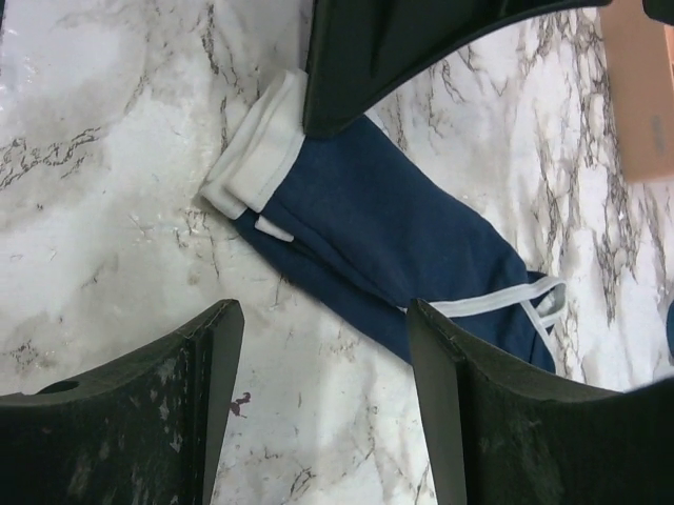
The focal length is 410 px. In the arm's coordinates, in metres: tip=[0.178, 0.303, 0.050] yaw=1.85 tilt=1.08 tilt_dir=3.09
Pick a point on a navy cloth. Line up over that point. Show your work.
Navy cloth: at (354, 202)
Spot straight below the gripper: (282, 309)
Error right in the image ≈ 0.025 m
Error up in the image ≈ 0.046 m
Image right, in the arm's axes = (cos(yaw), sin(yaw)) = (cos(1.85), sin(1.85)) = (-0.276, 0.961)
Image up, in the arm's axes = (-sin(yaw), cos(yaw)) = (-0.961, -0.276)
Move = error right · image right + error up · image up = 0.025 · (-0.276, 0.961) + 0.046 · (-0.961, -0.276) = (-0.051, 0.011) m
Goal = tip + move = (0.178, 0.303) + (-0.051, 0.011) = (0.127, 0.314) m
Distance to move = √((-0.051)² + 0.011²) = 0.052 m
Lined up before moving (within 0.02 m)? 0.052 ≥ 0.02, so no
